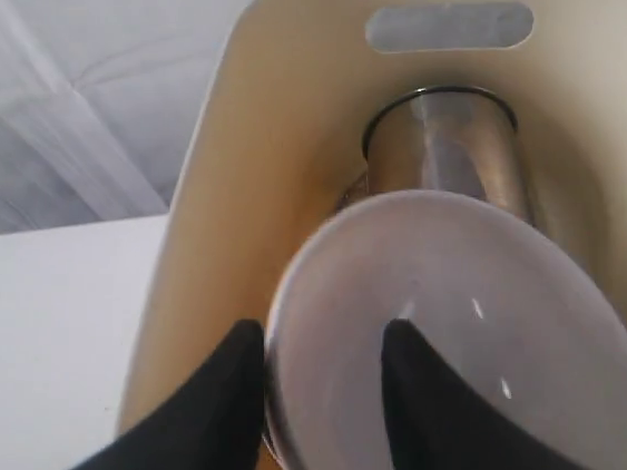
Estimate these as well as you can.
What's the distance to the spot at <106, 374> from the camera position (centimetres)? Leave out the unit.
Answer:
31.0
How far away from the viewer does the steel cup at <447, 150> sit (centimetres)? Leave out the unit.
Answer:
26.5
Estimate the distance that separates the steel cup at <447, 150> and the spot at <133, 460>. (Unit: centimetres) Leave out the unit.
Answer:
22.5
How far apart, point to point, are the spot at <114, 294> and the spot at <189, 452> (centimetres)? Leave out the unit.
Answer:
28.5
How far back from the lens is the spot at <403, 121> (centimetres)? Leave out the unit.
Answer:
28.0
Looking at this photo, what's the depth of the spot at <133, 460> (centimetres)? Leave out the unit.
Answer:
6.9
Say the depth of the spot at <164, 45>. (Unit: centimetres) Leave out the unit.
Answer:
33.4
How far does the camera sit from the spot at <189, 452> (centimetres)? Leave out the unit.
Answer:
7.1
